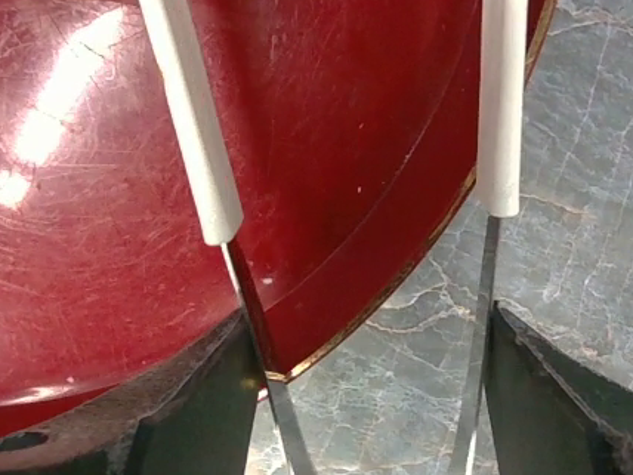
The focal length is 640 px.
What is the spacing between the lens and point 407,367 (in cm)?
18.6

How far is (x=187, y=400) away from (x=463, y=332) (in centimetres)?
10.7

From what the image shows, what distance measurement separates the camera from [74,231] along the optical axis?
0.170m

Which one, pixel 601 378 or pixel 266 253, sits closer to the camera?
pixel 601 378

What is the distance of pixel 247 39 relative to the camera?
0.154m

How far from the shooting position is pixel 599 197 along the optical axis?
0.557 ft

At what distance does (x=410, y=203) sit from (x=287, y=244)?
0.113 feet

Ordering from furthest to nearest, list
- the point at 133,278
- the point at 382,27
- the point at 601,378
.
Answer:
the point at 133,278, the point at 382,27, the point at 601,378

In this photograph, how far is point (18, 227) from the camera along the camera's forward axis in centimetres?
17.0

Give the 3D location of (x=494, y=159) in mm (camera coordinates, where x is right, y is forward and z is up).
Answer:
(38, 132, 16)

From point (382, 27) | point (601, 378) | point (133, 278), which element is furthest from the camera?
point (133, 278)

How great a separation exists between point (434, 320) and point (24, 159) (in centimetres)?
11.5

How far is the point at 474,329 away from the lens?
0.182 m

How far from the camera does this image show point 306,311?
169 millimetres

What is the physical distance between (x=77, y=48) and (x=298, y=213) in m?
0.065

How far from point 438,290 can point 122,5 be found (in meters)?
0.108

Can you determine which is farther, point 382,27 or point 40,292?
point 40,292

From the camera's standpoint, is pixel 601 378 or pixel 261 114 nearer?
pixel 601 378

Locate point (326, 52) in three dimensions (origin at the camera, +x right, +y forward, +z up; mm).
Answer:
(3, 154, 44)

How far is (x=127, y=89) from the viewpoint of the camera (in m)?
0.159

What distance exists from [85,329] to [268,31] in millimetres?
92

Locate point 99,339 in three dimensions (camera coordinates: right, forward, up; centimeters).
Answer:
(-5.8, 17.9, -2.8)

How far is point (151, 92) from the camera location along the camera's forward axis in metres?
0.159
